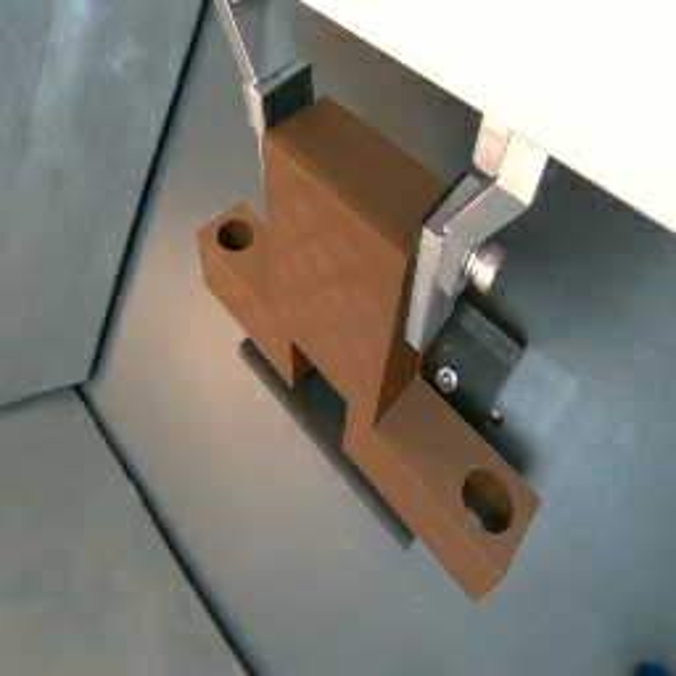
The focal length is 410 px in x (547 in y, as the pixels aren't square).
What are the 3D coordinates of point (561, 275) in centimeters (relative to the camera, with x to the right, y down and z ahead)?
(10.6, -2.1, 18.9)

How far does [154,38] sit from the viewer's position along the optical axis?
0.28 metres

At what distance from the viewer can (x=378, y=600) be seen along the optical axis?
23.6cm

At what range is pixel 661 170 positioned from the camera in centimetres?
6.0

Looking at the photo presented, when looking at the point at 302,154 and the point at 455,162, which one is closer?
the point at 302,154

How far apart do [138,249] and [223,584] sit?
0.20 metres

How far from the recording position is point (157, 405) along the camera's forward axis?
322 millimetres

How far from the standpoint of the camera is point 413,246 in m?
0.11

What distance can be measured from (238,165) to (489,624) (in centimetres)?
25.3

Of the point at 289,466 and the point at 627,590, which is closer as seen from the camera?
the point at 627,590

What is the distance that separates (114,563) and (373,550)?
0.650ft

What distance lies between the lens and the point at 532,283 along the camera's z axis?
0.639ft

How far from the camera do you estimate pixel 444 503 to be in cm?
15.1

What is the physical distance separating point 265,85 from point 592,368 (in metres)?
0.16

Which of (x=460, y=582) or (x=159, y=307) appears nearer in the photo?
(x=460, y=582)

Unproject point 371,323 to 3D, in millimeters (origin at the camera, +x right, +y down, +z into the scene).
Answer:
(13, -3, 134)

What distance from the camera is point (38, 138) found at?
29.1 centimetres

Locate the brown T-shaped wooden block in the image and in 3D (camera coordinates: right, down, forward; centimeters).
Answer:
(360, 331), at (1.0, -0.2, 14.0)
